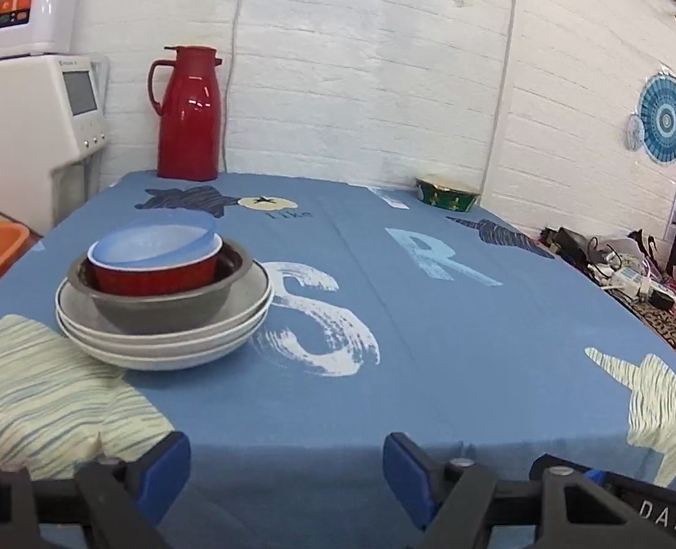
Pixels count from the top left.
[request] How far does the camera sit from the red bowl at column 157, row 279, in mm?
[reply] about 296 millimeters
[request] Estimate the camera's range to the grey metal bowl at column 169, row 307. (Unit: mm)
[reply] about 284 millimeters
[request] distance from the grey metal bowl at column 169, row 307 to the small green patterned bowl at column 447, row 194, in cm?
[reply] about 82.0 centimeters
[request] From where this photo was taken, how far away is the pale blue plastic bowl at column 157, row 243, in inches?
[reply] about 13.1 inches
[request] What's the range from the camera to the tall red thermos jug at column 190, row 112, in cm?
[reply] about 87.0 centimeters
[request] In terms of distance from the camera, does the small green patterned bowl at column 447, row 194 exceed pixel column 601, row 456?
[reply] yes
